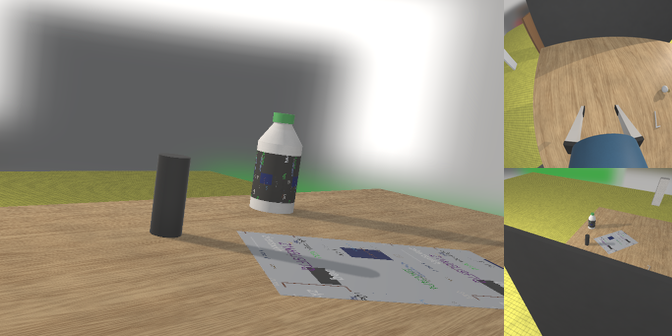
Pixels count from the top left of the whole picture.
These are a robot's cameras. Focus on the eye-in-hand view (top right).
A string stretched from the spot at (538, 82) to the hex key @ (656, 120) would measure 15.7 inches.
Of the spot at (538, 82) and the hex key @ (656, 120), the one sitting further away is the spot at (538, 82).
Measured from the camera, the closer of the spot at (612, 27) and the bulb @ (665, 89) is the bulb @ (665, 89).
In the real scene, the spot at (612, 27) and the bulb @ (665, 89) are separated by 15.0 inches, point to point.
From the look of it, the spot at (624, 27) is 14.5 inches from the camera.
The distance between the lens and the spot at (519, 58) is 54.8 inches.
The 3D distance between the spot at (624, 27) and the spot at (626, 57) comes to 9.2 inches.
Of the spot at (634, 21) and the spot at (540, 96), nearest the camera position is the spot at (540, 96).
